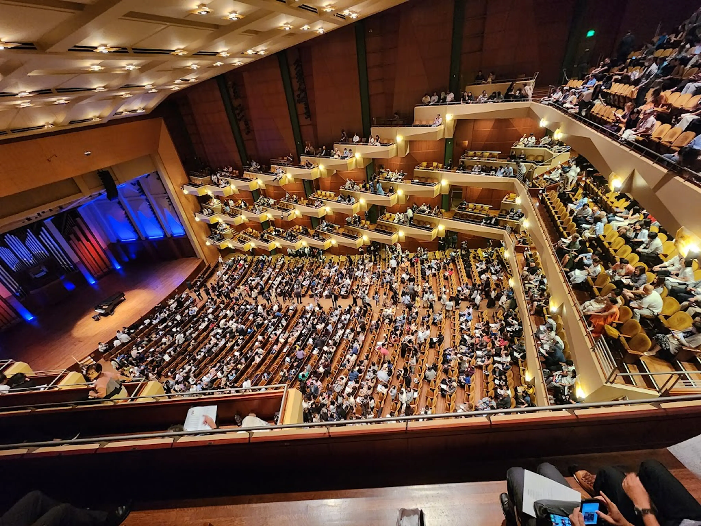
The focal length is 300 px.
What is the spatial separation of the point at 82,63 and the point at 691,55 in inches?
454

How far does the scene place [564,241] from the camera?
6.56 metres

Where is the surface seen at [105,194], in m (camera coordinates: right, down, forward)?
(-12.87, -3.58, 15.73)

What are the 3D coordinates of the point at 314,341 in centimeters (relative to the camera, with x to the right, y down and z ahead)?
(-111, 245, 937)

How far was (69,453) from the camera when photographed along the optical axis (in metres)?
2.73

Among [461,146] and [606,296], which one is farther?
[461,146]

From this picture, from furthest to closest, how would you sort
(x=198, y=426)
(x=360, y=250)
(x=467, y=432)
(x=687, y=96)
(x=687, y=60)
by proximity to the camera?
(x=360, y=250) → (x=687, y=60) → (x=687, y=96) → (x=198, y=426) → (x=467, y=432)

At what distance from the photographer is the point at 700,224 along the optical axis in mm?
3531

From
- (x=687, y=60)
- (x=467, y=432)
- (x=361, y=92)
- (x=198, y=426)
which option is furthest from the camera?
(x=361, y=92)

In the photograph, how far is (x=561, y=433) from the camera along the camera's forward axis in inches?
90.8

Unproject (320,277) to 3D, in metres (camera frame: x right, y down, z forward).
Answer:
(-1.35, 0.65, 13.62)

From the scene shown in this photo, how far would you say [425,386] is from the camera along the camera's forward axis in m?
7.50

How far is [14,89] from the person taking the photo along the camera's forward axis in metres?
6.19

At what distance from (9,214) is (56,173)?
6.46ft

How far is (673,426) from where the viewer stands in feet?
7.25

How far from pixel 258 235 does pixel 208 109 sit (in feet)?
22.2

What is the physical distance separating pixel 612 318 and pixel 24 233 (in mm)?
20879

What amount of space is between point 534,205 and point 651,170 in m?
4.72

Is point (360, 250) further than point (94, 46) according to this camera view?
Yes

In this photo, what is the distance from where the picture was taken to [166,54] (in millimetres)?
6977

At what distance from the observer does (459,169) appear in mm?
11781

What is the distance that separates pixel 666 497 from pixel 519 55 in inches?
500

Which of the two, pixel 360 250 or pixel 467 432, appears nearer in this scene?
pixel 467 432
